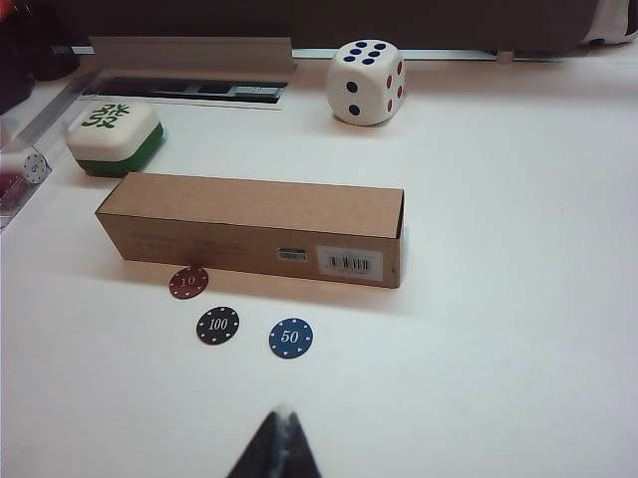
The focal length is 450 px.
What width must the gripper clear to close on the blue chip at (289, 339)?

It measures about 1.5 inches.

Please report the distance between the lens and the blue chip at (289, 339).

Its depth is about 15.5 inches.

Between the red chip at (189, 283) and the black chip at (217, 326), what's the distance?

Best guess: 2.5 inches.

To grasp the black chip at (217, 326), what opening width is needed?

It's about 1.5 inches across.

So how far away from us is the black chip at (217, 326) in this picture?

16.2 inches or so.

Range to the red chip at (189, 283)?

17.7 inches.

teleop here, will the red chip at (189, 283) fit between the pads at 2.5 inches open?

yes

